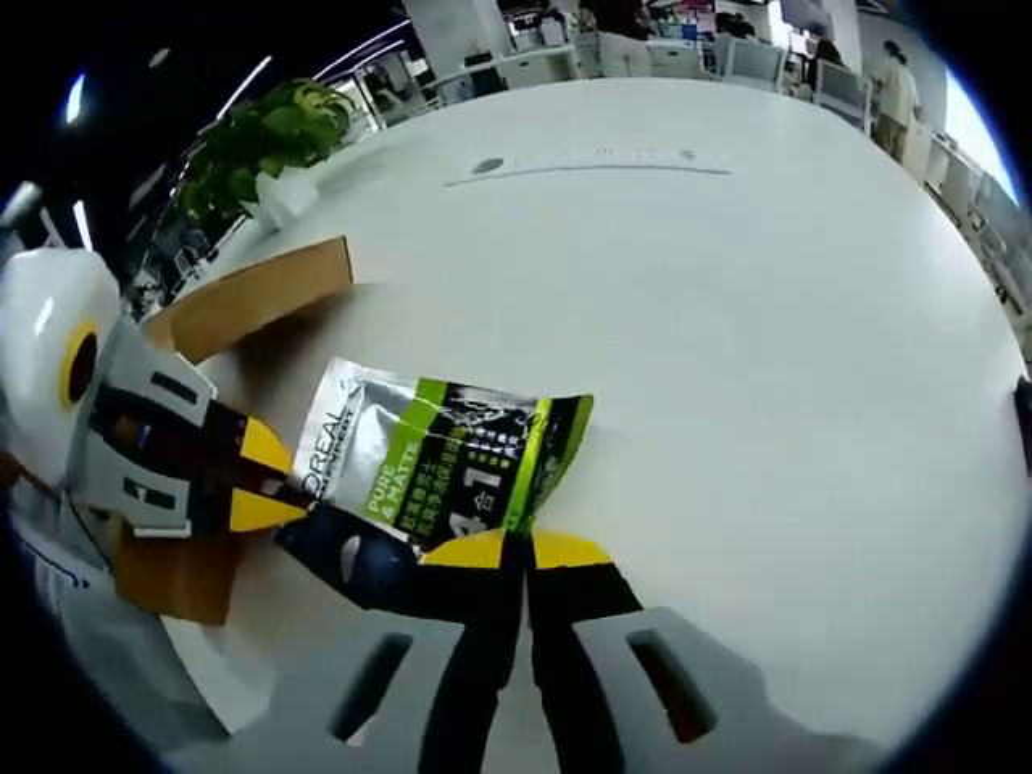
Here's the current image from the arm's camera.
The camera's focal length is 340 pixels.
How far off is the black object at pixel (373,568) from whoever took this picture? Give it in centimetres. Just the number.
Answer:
12.6
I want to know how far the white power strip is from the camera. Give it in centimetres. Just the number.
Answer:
27.0
